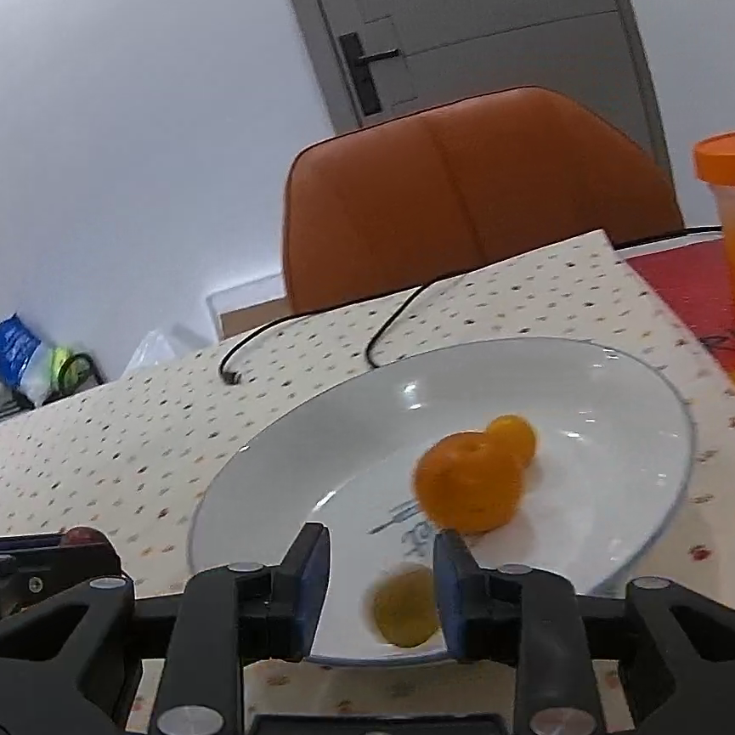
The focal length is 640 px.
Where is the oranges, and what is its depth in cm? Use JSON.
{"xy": [467, 483], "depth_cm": 23.9}
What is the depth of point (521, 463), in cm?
24.7
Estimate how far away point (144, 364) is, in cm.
174.9
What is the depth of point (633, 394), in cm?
25.4
